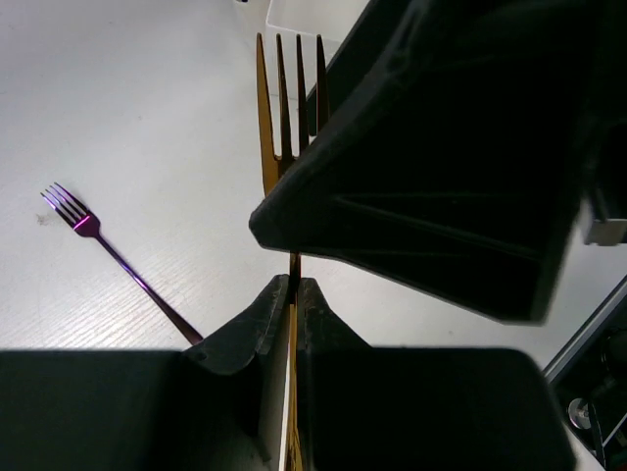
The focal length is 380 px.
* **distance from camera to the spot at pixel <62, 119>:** 40.0 cm
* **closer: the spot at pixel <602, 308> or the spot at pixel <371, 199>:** the spot at pixel <371, 199>
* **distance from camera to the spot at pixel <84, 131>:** 40.0 cm
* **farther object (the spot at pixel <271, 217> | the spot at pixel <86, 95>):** the spot at pixel <86, 95>
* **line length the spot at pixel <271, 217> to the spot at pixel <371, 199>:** 3.0 cm
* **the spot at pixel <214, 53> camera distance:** 44.4 cm
